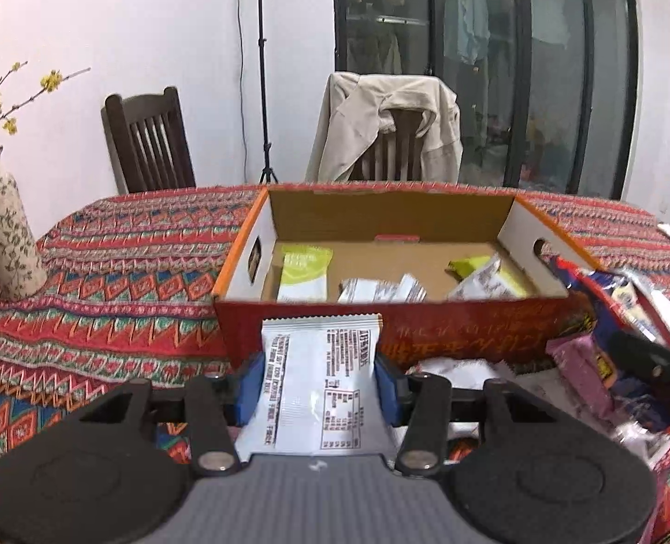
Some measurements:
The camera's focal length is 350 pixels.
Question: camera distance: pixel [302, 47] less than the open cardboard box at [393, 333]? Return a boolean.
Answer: false

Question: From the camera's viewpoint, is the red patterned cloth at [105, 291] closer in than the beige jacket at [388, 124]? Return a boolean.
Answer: true

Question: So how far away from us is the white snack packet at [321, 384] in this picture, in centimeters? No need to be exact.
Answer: 14

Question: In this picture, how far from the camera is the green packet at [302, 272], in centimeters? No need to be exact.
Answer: 33

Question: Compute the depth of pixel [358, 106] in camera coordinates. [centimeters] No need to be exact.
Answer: 115

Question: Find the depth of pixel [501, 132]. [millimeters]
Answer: 2005

